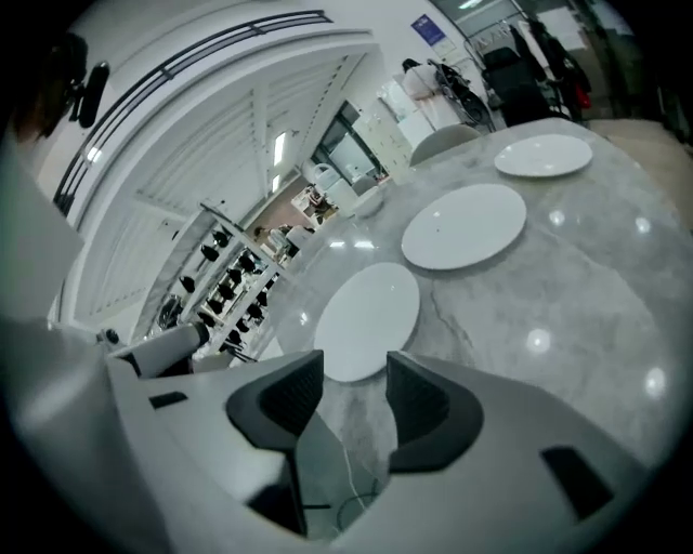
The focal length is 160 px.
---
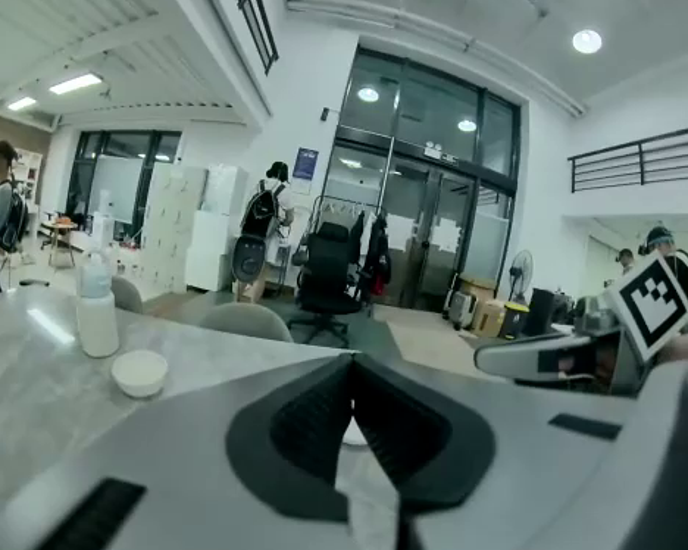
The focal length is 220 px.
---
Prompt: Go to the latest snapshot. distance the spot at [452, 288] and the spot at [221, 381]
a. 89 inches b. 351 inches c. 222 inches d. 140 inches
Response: d. 140 inches

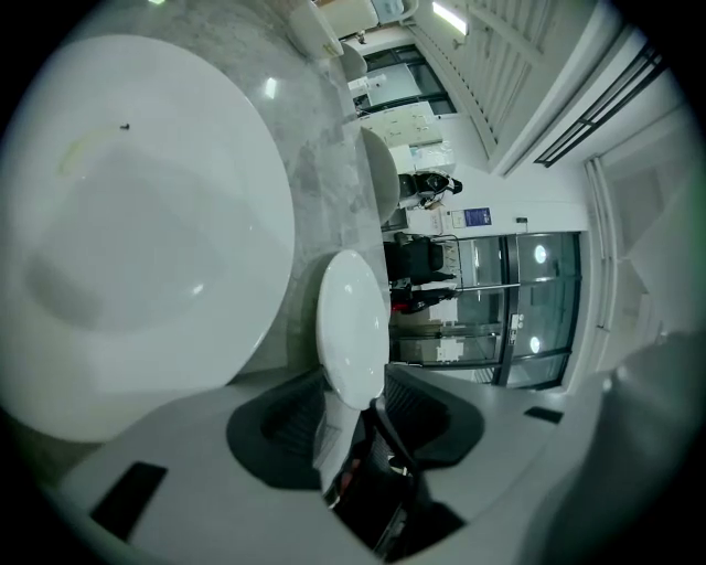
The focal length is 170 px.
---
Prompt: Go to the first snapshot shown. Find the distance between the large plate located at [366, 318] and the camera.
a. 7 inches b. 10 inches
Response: a. 7 inches

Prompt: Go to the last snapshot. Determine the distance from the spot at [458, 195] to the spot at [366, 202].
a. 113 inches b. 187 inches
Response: a. 113 inches

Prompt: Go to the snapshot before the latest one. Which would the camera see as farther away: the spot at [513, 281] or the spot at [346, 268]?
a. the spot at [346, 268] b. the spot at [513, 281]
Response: b. the spot at [513, 281]

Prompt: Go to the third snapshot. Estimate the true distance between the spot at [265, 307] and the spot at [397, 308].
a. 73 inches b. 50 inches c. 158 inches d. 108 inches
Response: d. 108 inches

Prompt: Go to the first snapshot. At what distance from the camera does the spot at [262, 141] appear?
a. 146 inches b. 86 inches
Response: b. 86 inches

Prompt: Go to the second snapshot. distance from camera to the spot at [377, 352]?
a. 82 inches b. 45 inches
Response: a. 82 inches

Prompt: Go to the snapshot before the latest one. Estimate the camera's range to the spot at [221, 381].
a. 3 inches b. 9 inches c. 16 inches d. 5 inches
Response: c. 16 inches

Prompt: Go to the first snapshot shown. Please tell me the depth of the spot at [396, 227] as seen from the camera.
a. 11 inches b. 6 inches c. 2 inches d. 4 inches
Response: a. 11 inches

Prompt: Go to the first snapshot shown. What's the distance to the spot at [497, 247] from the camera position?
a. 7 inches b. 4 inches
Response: b. 4 inches

